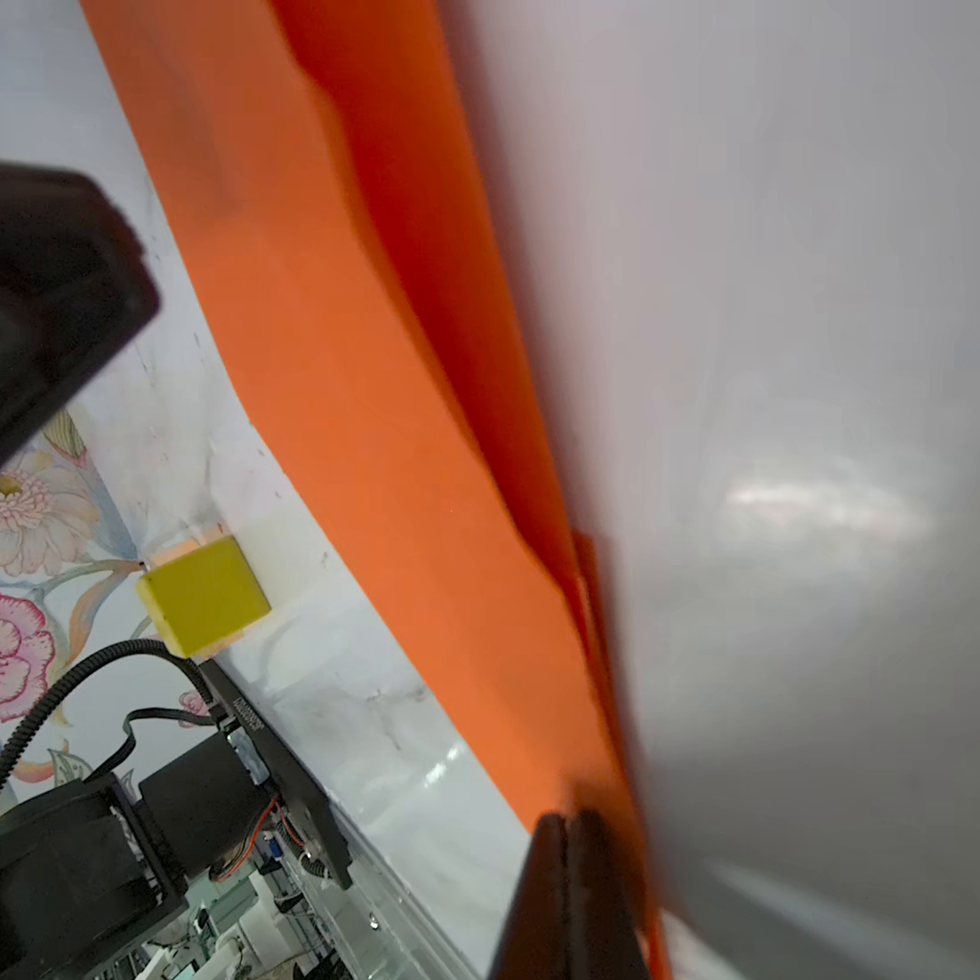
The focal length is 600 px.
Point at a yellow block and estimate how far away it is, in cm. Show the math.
Pixel: (204, 597)
Endpoints: (182, 555), (227, 646)
Size in pixels = √((227 - 182)² + (646 - 555)²) = 102 px
Actual size ≈ 3.2 cm
Depth = focal length × actual size / size in pixels = 600 × 3.2 / 102 = 18.8 cm
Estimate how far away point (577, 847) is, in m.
0.083
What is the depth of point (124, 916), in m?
0.297
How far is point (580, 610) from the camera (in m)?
0.070
